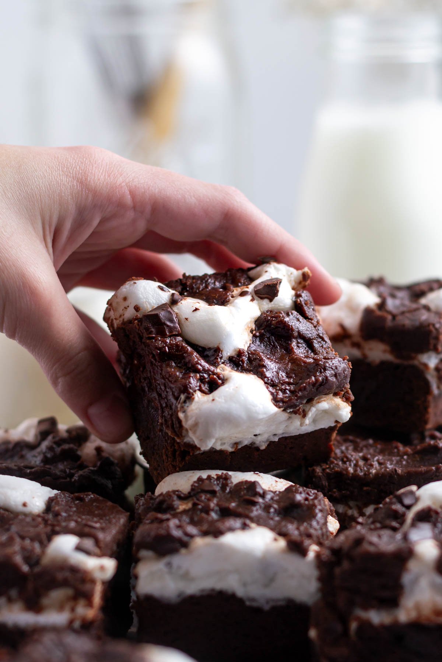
Q1. the depth at the spot at pixel (95,383)?
A1. 280 mm.

Q2. I need to know if the brownie at (228,371) is closer than 100 mm to the camera. (Y/N)
A2. N.

Q3. Who's closer to the camera, the spot at pixel (285,519) or the spot at pixel (69,186)?
A3. The spot at pixel (285,519).

Q4. Please determine how far apart the spot at pixel (285,519) and the brownie at (228,371) are.
A4. 41 mm.

Q5. Quick one: depth of the spot at pixel (94,160)?
A5. 292 mm.

